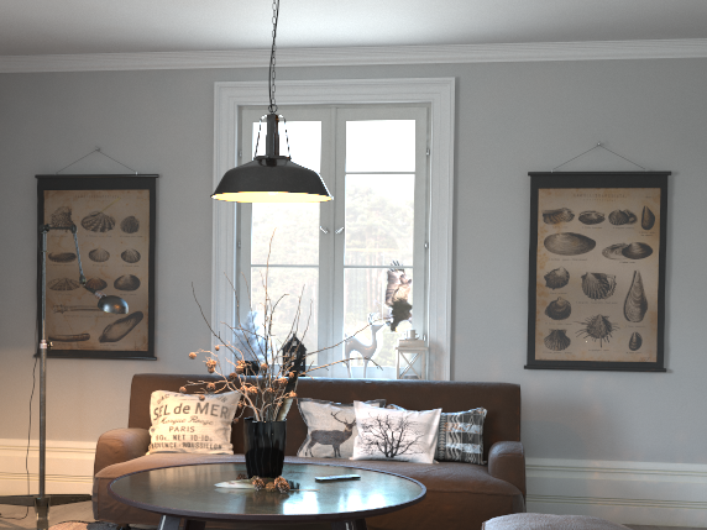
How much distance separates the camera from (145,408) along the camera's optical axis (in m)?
6.00

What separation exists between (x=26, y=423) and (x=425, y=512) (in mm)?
2892

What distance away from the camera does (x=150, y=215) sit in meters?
6.65

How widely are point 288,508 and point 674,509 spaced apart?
313 cm

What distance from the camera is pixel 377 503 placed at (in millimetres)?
4093

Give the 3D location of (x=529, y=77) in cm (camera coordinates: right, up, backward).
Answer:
(101, 108, -648)

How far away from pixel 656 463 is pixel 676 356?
62cm

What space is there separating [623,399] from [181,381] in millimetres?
2528

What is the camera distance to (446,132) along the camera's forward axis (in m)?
6.49

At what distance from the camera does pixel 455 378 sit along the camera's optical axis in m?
6.46

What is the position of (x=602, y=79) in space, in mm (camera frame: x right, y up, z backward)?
(1417, 1053, -6434)

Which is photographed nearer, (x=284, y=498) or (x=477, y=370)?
(x=284, y=498)

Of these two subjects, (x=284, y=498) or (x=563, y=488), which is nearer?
(x=284, y=498)

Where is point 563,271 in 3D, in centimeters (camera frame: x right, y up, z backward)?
(120, -4, -638)

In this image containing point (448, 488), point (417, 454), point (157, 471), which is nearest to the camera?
point (157, 471)

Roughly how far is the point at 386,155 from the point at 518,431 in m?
1.86

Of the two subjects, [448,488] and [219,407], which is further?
[219,407]

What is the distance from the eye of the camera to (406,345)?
6.32 metres

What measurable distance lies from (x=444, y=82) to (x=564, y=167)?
0.85 m

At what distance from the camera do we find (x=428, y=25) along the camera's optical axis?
6.01m

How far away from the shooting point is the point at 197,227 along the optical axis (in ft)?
21.8

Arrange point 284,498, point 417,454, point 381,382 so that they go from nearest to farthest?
point 284,498
point 417,454
point 381,382

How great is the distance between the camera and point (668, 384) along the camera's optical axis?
6330 mm
